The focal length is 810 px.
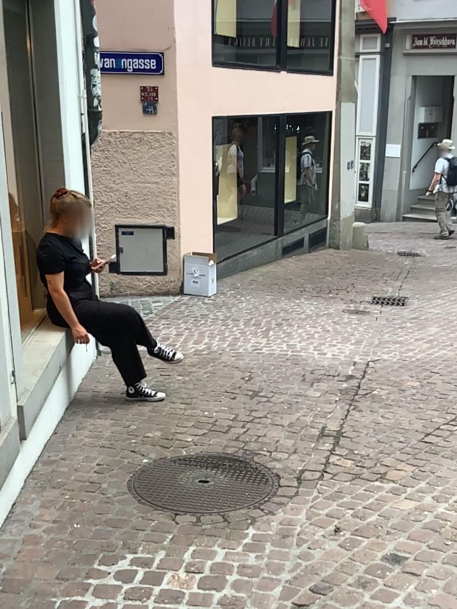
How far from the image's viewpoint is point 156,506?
362 cm

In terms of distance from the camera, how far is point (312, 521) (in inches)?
135

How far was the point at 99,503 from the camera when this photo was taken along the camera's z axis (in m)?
3.65

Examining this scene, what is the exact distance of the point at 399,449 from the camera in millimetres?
4219

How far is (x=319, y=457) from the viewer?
4.18 metres

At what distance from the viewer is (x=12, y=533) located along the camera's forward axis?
131 inches

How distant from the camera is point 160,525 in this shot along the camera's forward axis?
3.43 meters

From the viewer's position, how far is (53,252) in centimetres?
494

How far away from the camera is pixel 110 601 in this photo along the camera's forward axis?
111 inches
